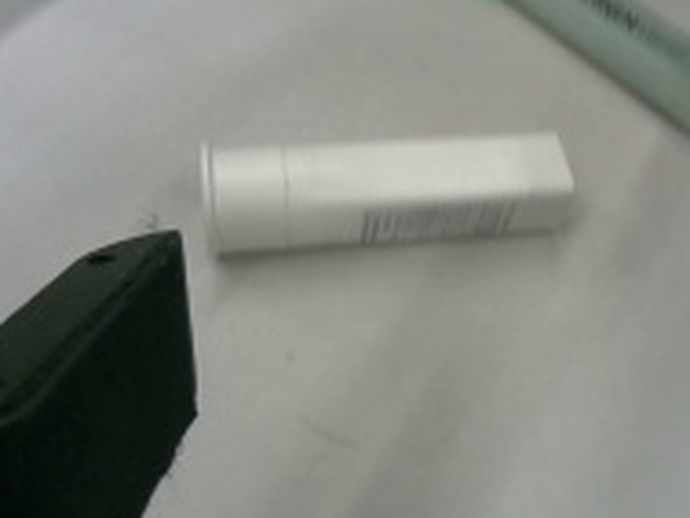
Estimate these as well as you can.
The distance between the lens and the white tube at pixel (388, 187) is 18.6 cm.
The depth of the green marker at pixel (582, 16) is 23.2 cm.
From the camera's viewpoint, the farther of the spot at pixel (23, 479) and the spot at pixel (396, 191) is the spot at pixel (396, 191).
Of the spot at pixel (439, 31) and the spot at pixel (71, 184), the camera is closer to the spot at pixel (71, 184).
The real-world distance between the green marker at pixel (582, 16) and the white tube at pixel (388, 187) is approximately 9.7 cm.
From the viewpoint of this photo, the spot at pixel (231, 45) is 23.7 cm away.
